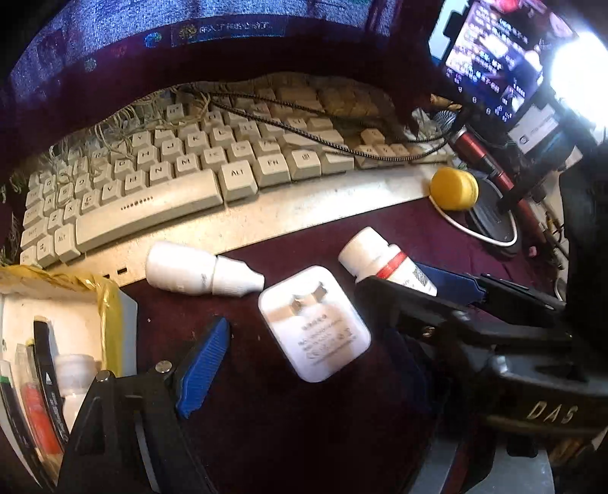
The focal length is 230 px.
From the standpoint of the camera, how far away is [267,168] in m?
0.159

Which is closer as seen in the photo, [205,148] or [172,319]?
[172,319]

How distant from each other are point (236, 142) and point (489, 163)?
334mm

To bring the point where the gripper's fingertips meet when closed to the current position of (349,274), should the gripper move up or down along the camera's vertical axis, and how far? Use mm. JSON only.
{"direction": "up", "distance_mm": 22}

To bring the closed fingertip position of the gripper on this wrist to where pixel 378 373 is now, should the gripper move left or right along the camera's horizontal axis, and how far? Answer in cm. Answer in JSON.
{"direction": "right", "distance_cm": 5.0}

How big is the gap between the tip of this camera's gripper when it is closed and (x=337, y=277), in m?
0.043

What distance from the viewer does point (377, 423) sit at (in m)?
0.124

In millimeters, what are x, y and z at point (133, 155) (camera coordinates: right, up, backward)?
(-135, 80, -134)

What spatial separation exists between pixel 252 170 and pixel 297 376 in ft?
0.477

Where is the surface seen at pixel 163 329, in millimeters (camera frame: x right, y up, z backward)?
(-91, -47, -125)

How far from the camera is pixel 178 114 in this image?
5.78 inches

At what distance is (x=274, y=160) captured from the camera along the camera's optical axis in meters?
0.163

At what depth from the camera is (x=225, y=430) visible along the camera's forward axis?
0.108 metres

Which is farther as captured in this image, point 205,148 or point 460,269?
point 460,269

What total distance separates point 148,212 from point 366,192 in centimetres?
17.4

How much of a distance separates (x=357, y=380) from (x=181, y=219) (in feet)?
0.539

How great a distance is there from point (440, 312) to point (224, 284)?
0.113 metres

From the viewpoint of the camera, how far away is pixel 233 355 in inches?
5.08

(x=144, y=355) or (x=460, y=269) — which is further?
(x=460, y=269)

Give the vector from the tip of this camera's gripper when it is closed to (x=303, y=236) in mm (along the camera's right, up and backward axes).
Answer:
(-1, 49, -38)

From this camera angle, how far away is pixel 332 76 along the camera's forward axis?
0.180 metres

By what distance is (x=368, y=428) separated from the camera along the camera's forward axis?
0.122 m

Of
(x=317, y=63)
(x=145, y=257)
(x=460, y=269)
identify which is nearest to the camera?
(x=145, y=257)

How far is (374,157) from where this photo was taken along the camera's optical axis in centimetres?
18.4

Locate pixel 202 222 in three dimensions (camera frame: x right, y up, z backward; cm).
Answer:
(-7.3, 2.5, -15.3)

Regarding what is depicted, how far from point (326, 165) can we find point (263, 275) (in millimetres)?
99

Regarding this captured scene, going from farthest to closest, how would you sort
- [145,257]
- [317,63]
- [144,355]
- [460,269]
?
[460,269] → [317,63] → [145,257] → [144,355]
